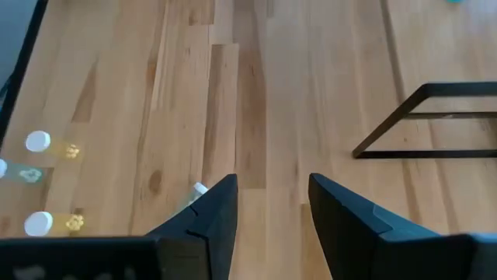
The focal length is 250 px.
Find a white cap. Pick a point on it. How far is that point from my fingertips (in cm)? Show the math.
Where the fingertips would meet: at (278, 182), depth: about 10.9 cm
White cap: at (39, 222), depth: about 28.0 cm
Ahead = object depth - fingertip depth = 28.0 - 10.9 = 17.1 cm
Right of the fingertips: about -25.2 cm
Down from the fingertips: about 7.5 cm
Total distance = sqrt(ahead^2 + right^2 + down^2) = sqrt(17.1^2 + (-25.2)^2 + 7.5^2) = 31.4 cm
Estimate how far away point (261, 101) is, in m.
0.37
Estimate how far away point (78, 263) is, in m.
0.04
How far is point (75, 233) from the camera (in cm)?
33.3
